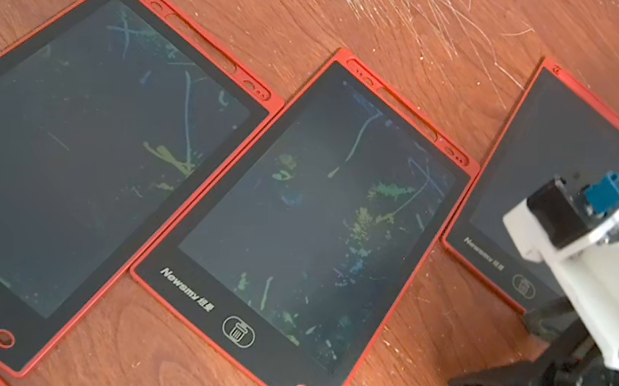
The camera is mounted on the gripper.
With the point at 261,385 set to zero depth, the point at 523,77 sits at 126 millimetres.
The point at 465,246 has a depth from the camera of 355 millimetres.
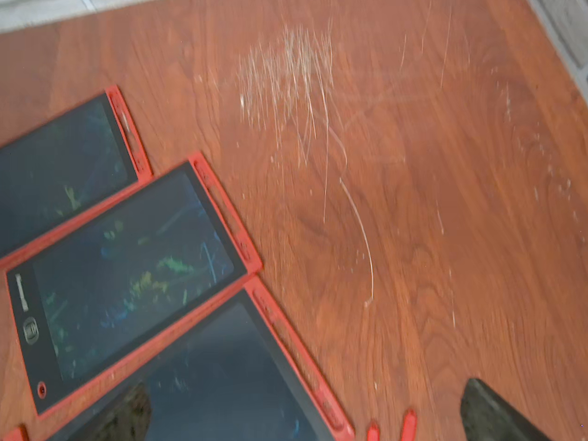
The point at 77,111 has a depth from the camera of 380 millimetres.
